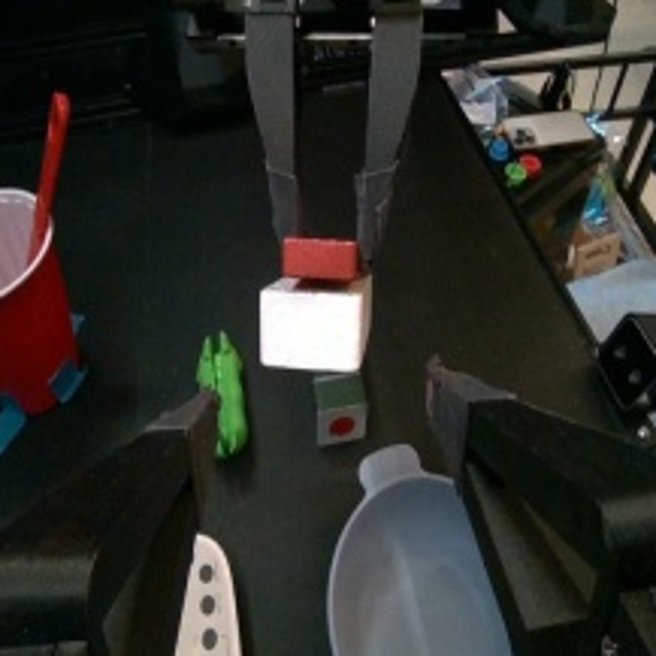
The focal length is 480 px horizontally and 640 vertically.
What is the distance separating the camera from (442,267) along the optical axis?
453 mm

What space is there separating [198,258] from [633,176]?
175.1 centimetres

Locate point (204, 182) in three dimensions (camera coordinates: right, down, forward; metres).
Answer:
(-0.135, -0.118, 0.511)

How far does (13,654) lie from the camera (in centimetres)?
6.7

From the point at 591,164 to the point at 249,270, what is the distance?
0.74 metres

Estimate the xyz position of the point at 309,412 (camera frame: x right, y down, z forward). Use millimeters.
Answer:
(-14, 50, 372)

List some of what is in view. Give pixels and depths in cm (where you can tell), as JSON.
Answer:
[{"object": "small cube", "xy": [337, 409], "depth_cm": 33.7}, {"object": "sushi", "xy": [315, 306]}]

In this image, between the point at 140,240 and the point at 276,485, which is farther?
the point at 140,240

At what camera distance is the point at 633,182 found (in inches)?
66.18

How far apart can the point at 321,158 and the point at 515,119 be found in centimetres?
53.7

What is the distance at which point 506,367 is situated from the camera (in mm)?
396

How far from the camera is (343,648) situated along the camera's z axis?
0.25m

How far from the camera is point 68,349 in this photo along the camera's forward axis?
36.3 cm

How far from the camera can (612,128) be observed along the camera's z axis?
1652mm

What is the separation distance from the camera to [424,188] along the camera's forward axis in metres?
0.51

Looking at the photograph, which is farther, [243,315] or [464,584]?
[243,315]

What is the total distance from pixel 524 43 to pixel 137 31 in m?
0.55

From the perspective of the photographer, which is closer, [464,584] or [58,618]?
[58,618]
